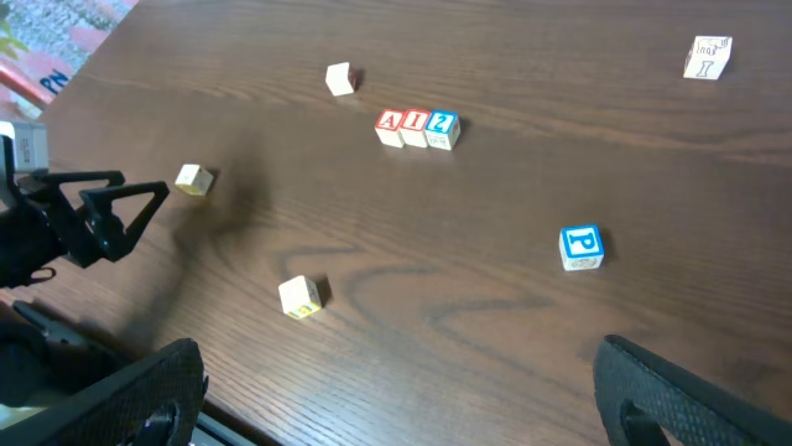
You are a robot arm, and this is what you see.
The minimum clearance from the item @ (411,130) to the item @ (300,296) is 193 mm.
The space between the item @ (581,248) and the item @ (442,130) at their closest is 159 mm.
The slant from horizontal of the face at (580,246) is 0 deg.
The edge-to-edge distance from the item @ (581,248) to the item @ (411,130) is 185 mm.
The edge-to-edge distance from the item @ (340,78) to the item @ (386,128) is 90 mm.
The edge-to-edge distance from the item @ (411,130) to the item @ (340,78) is 113 mm.
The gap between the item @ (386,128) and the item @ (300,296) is 186 mm.
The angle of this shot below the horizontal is 58 deg.
